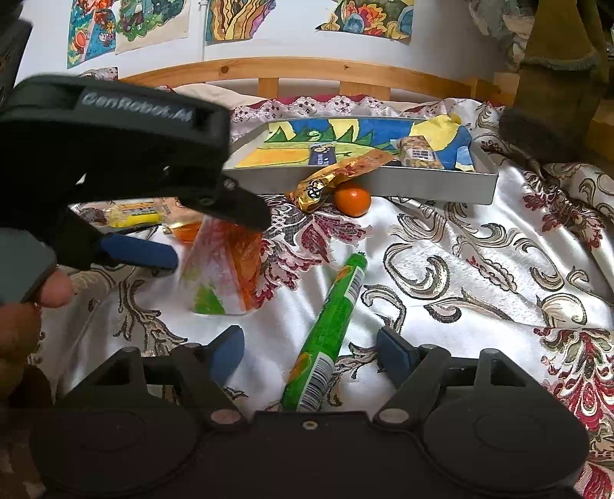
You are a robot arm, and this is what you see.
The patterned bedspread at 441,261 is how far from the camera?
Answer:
I'd say 19.6 cm.
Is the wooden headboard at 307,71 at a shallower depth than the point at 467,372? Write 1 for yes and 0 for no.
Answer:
0
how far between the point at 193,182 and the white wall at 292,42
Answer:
Around 69.2 cm, point to point.
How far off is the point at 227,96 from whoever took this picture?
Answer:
54.8 cm.
